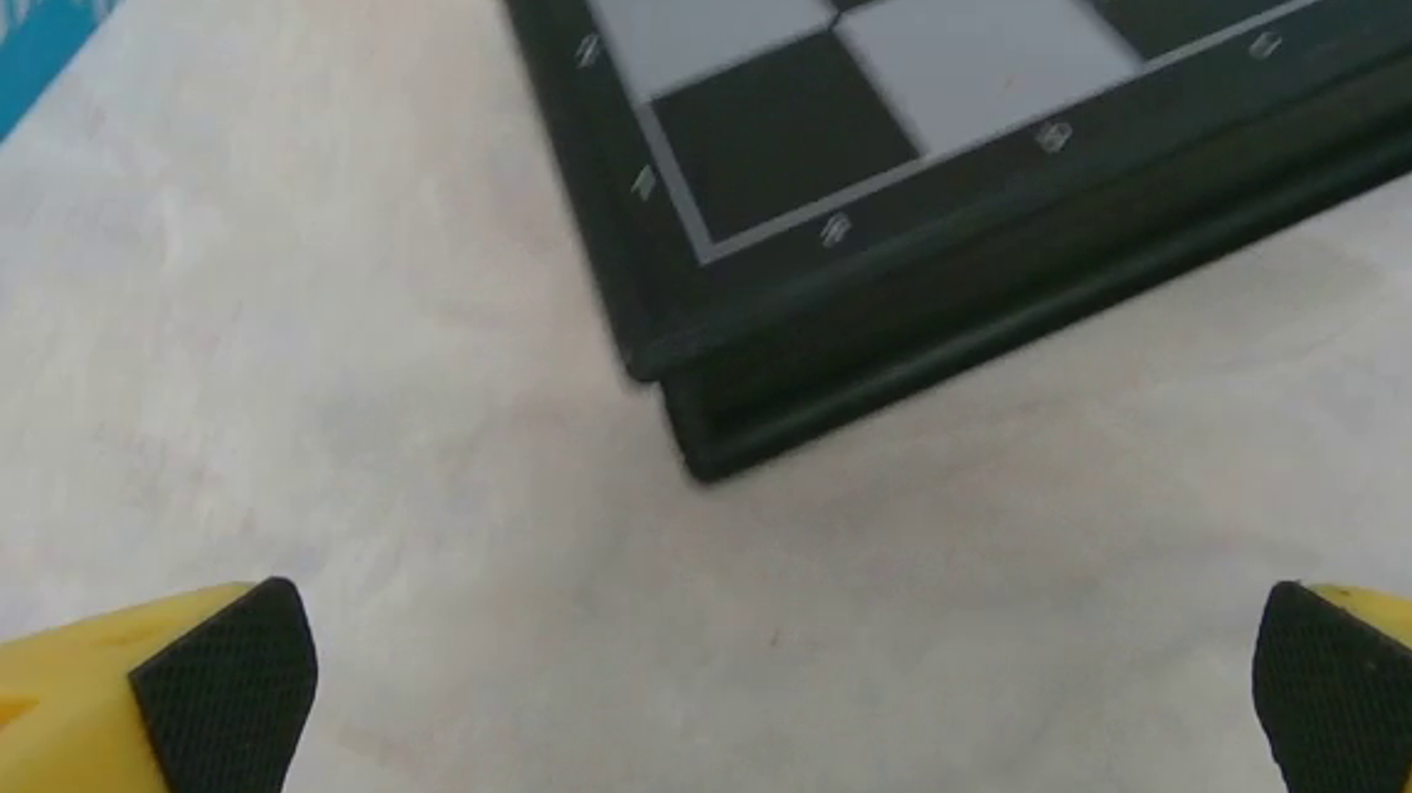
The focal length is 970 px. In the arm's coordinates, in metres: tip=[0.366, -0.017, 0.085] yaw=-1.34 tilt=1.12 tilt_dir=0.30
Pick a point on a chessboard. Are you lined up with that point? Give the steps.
Chessboard: at (1036, 50)
Spot straight below the gripper: (852, 777)
Error right in the picture ≈ 0.043 m
Error up in the picture ≈ 0.106 m
Picture right, in the arm's axes = (cos(yaw), sin(yaw)) = (cos(-1.34), sin(-1.34)) = (0.229, -0.973)
Picture up, in the arm's axes = (-sin(yaw), cos(yaw)) = (0.973, 0.229)
Move = error right × picture right + error up × picture up = 0.043 × (0.229, -0.973) + 0.106 × (0.973, 0.229) = (0.113, -0.018) m
Goal = tip + move = (0.366, -0.017) + (0.113, -0.018) = (0.479, -0.035) m
Length of the move = √(0.113² + (-0.018)²) = 0.114 m
Lined up (within 0.02 m)? 0.114 ≥ 0.02, so no
